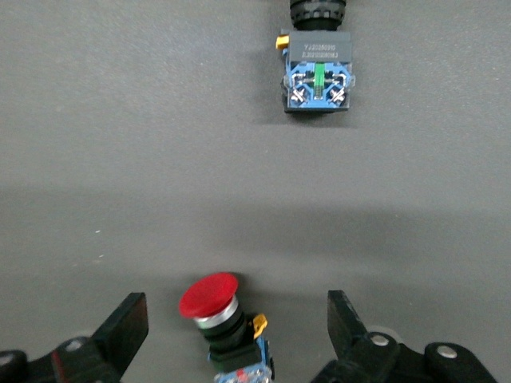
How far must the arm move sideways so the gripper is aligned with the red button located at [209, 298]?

Left 0.019 meters.

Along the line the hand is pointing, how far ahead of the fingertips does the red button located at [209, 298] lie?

Roughly 0.024 meters.

